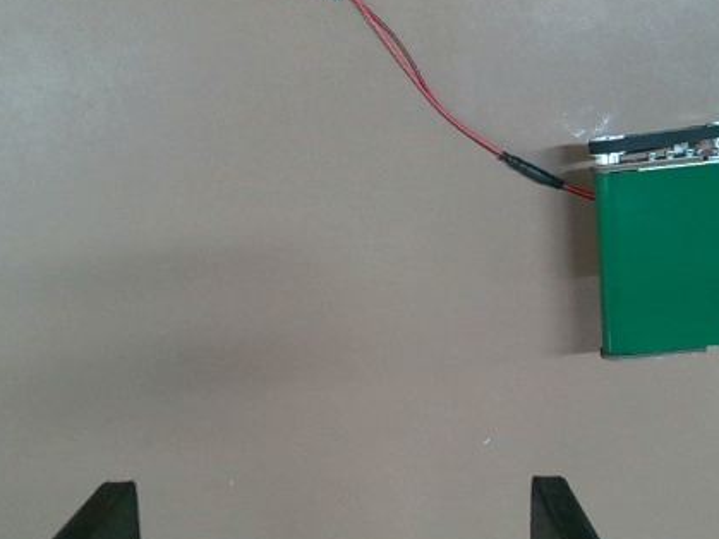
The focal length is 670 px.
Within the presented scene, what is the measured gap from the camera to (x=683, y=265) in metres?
0.51

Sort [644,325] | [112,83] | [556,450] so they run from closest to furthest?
[644,325]
[112,83]
[556,450]

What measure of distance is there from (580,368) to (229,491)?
0.36 meters

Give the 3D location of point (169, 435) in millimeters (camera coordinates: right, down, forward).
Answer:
(-182, 158, 646)

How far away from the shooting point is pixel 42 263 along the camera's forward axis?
612 mm

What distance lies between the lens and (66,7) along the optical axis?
55.7 cm

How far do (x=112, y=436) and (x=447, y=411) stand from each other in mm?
321

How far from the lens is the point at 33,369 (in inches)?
25.11

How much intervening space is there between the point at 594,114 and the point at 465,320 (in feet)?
0.69

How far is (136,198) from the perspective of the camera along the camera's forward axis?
593 mm

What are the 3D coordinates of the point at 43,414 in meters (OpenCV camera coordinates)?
(-0.302, 0.138, 0.648)

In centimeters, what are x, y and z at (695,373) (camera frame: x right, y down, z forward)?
(31.0, 9.6, 60.4)

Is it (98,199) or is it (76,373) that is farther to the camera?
(76,373)

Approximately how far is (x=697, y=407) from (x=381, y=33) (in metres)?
0.45

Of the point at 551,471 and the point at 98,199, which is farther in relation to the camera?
the point at 551,471

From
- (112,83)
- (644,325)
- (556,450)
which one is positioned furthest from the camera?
(556,450)

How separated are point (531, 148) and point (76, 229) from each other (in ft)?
1.34

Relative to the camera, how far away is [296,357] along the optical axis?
62.1cm

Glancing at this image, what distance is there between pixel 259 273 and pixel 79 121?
205 mm

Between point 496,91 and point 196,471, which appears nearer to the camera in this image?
point 496,91

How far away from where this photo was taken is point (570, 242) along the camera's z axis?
58.2cm

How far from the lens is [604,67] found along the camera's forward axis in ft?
1.79

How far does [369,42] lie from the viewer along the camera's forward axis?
21.66 inches
